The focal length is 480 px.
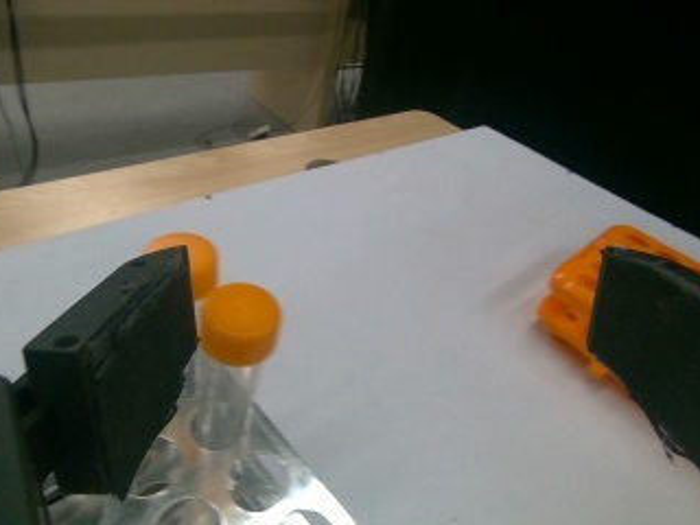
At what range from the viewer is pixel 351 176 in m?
0.453

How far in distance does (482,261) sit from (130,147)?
1652 millimetres

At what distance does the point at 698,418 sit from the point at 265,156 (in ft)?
1.520

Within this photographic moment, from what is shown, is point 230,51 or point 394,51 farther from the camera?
point 230,51

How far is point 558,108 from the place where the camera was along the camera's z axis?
1.151 m

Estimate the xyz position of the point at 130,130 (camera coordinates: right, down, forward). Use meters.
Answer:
(-0.846, -0.509, 1.807)

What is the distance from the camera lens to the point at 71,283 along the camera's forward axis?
0.284 metres

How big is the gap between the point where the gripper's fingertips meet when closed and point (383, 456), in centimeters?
15.7

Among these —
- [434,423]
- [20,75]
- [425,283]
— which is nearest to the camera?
[434,423]

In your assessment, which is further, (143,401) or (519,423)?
(519,423)

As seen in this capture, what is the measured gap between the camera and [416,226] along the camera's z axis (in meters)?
0.405

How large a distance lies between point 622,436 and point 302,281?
215 mm

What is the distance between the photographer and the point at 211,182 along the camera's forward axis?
43.6cm

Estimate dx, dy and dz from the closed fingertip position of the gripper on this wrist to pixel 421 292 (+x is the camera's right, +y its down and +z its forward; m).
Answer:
(0.042, 0.019, 0.229)

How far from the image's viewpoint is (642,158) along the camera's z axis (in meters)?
1.028

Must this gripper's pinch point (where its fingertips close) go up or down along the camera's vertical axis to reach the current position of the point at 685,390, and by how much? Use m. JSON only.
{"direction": "down", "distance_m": 0.018}

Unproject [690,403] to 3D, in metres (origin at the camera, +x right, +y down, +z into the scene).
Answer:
(0.052, 0.022, 0.073)

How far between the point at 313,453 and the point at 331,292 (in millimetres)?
118

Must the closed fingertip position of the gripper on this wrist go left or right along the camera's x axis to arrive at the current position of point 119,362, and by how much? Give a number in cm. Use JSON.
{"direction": "left", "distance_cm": 4.2}

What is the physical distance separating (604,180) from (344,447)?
108.3 cm

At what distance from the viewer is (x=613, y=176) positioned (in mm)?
1082

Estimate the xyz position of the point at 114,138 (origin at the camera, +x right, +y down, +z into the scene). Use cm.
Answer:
(-86.6, -45.5, 172.9)

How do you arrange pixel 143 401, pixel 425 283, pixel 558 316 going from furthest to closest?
pixel 425 283 → pixel 558 316 → pixel 143 401

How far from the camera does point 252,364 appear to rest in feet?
0.400

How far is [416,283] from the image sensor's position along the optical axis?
34.7 centimetres

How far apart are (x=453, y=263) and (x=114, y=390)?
0.328 meters

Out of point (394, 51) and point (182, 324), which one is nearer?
point (182, 324)
